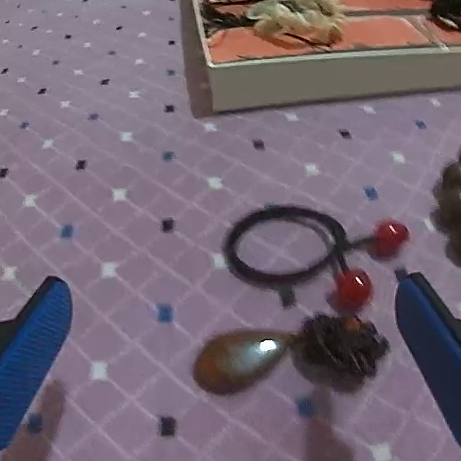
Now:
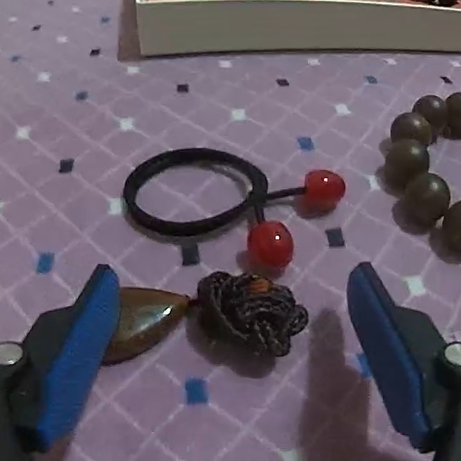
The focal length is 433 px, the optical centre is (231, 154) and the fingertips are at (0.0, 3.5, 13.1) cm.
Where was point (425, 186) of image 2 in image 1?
out of view
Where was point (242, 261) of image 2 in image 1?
[331, 301]
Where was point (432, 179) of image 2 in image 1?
out of view
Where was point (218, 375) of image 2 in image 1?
[321, 394]
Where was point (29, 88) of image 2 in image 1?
[114, 148]
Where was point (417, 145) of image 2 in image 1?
out of view
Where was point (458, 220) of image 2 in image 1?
out of view
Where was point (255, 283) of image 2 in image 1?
[349, 323]
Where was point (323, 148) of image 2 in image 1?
[387, 197]
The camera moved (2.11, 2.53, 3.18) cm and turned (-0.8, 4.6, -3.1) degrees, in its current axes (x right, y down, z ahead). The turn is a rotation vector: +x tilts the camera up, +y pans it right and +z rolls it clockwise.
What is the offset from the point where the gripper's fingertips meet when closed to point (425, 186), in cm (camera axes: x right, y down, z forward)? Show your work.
In image 1: out of view, so can't triangulate
Depth by eye ≈ 15.3 cm
Right of the camera ≈ 7.4 cm
Down from the camera ≈ 1.2 cm
Offset = (right, down, depth) - fingertips = (7.4, 1.2, 15.3) - (0.0, 3.5, 13.1) = (7.4, -2.3, 2.2) cm
If I closed now, would that point be between the fingertips? no
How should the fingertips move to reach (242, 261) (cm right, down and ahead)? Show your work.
In image 1: (331, 301)
Lens distortion: too large to triangulate
Depth by eye ≈ 14.5 cm
Right of the camera = (x - centre x) · depth / focal length = (242 - 231) · 14.5 / 433 = 0.4 cm
Down from the camera = (y - centre y) · depth / focal length = (261 - 154) · 14.5 / 433 = 3.6 cm
Offset = (right, down, depth) - fingertips = (0.4, 3.6, 14.5) - (0.0, 3.5, 13.1) = (0.4, 0.1, 1.4) cm
If I closed now, would that point be between the fingertips? maybe
